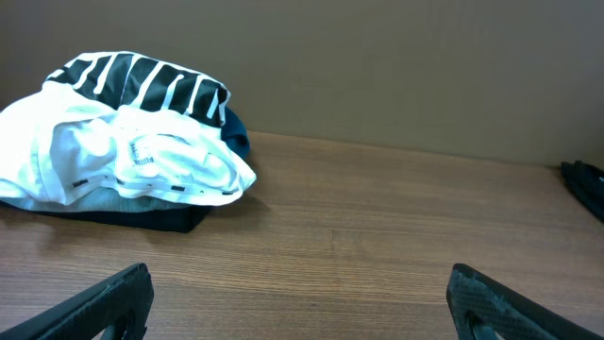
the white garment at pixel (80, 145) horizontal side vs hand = left
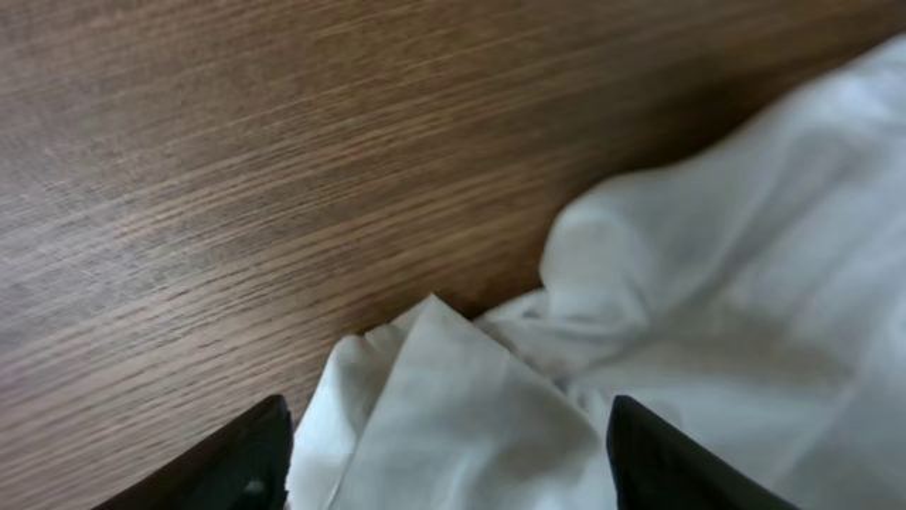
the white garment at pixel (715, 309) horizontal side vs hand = right
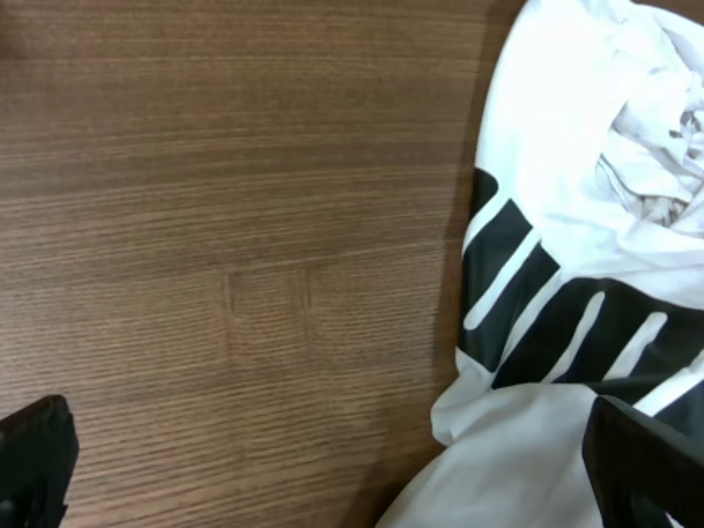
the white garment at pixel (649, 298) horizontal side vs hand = right
